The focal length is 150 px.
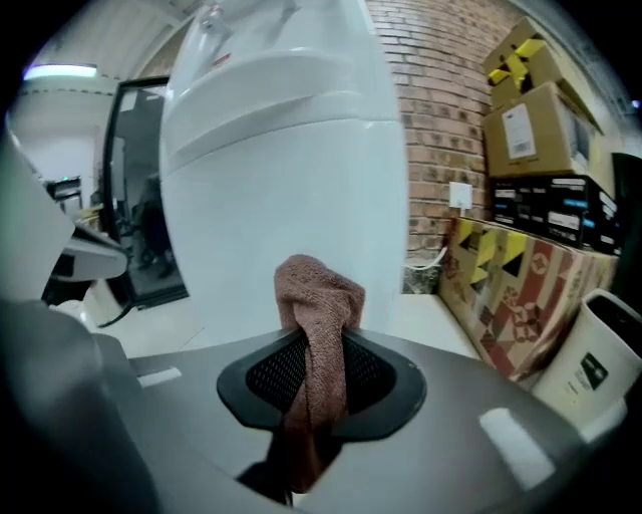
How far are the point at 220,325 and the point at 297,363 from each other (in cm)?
20.3

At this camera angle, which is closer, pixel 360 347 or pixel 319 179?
pixel 360 347

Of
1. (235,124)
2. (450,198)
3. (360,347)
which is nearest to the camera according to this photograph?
(360,347)

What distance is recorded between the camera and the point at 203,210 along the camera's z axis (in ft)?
0.442

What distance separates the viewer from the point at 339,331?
0.289 feet

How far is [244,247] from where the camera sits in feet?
0.456

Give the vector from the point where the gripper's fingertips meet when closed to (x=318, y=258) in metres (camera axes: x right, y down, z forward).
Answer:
(0.003, -0.048, 0.021)

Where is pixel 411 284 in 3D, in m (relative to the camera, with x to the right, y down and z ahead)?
(0.337, 0.124, 0.521)

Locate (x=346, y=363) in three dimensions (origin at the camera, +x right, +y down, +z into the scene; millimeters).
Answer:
(15, 72, 84)

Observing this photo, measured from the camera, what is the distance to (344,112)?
0.281 feet

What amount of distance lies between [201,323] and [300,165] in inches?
22.67

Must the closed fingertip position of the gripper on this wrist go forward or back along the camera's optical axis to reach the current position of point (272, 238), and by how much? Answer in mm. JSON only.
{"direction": "forward", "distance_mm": 23}

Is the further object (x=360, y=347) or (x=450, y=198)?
(x=450, y=198)

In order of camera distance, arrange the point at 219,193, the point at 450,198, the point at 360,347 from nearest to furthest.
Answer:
the point at 360,347
the point at 219,193
the point at 450,198

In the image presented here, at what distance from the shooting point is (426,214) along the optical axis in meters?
0.456

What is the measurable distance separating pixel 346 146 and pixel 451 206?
0.546 meters

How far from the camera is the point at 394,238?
0.109 metres

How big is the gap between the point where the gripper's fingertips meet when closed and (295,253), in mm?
59

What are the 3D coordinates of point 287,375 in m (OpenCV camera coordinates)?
(-0.020, 0.070, 0.070)

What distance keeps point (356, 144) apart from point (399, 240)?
78mm

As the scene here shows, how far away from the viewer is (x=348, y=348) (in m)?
0.083

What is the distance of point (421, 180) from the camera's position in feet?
1.402

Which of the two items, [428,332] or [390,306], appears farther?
[428,332]

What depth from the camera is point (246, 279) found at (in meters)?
0.154

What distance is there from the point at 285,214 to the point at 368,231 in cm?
6.7

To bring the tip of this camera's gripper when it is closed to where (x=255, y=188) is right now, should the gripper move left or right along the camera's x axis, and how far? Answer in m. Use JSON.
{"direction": "left", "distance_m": 0.050}

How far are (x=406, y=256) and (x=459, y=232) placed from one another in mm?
200
